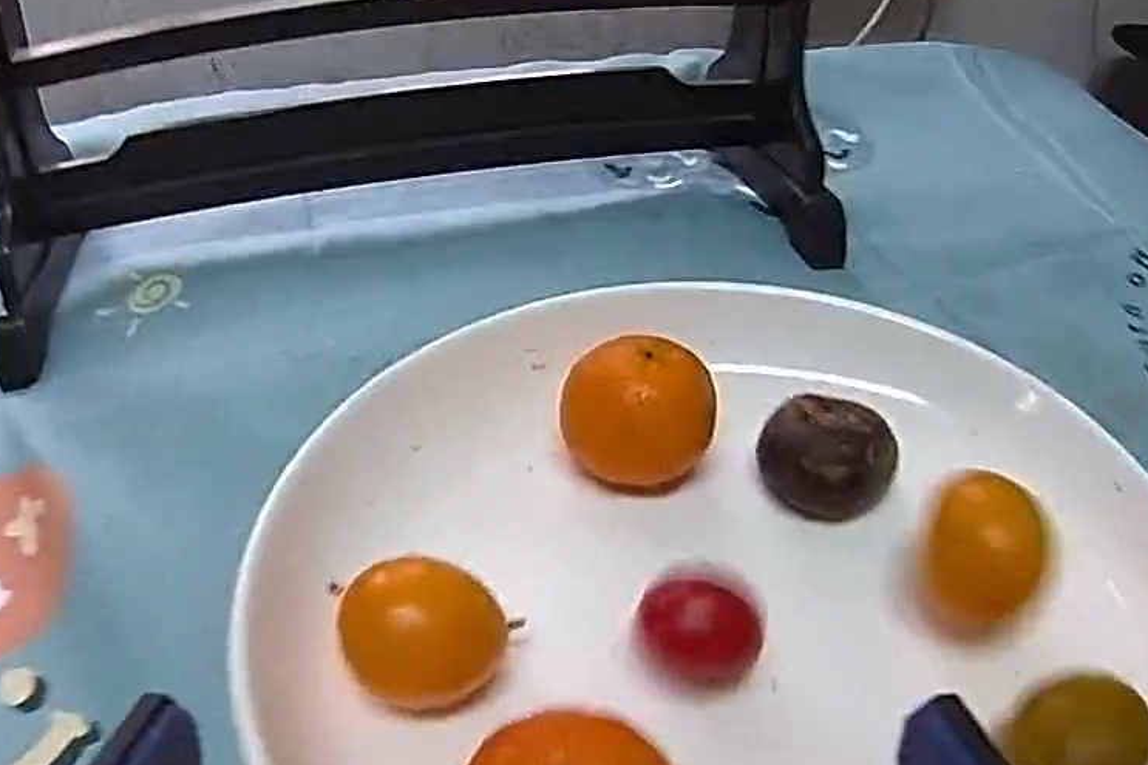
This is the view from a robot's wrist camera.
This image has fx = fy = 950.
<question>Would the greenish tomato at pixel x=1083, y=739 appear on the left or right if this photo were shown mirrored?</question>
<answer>left</answer>
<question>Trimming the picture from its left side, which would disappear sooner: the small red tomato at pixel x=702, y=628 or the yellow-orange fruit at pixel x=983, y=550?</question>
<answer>the small red tomato</answer>
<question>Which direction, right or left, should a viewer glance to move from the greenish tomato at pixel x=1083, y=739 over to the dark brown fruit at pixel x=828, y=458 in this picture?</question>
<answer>left</answer>
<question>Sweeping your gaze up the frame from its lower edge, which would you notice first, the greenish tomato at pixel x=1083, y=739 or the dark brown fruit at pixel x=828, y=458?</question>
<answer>the greenish tomato</answer>
